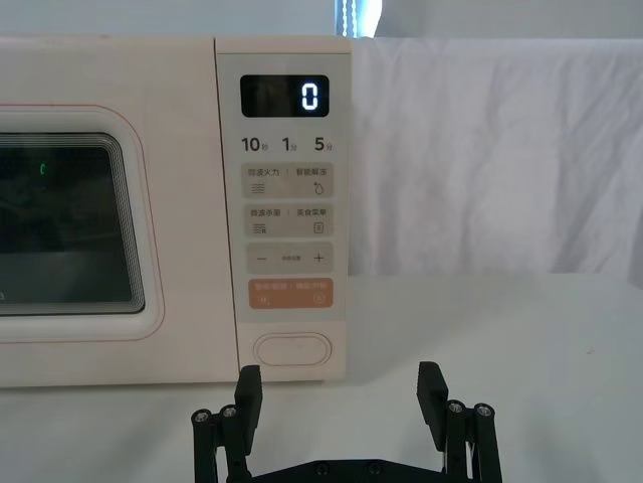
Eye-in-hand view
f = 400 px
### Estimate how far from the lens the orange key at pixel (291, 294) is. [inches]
10.9 in

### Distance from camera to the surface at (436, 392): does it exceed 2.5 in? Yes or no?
Yes

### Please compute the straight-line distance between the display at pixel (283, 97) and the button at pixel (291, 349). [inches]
6.9 in

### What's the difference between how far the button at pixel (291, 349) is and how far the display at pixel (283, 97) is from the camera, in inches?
2.3 in

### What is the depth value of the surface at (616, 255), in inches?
24.4 in

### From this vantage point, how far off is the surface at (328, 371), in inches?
11.9 in

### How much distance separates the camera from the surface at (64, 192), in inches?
10.0 in

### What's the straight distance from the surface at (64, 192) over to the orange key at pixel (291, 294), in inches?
6.4 in

